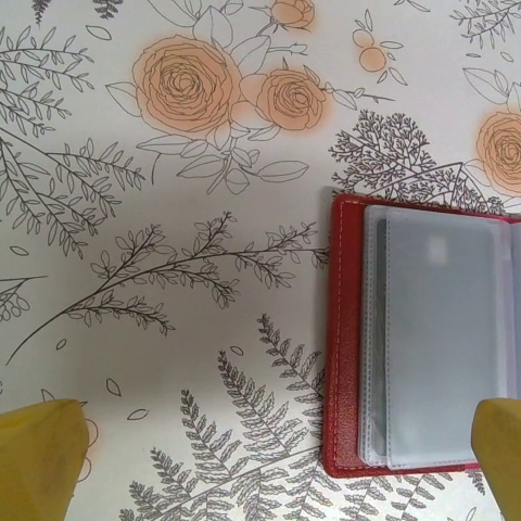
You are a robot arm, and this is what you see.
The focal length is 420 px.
gripper advance to level with the red card holder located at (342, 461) - 3.4 centimetres
sideways and up-down TCP shift to the red card holder - right 1.8 centimetres / down 5.8 centimetres
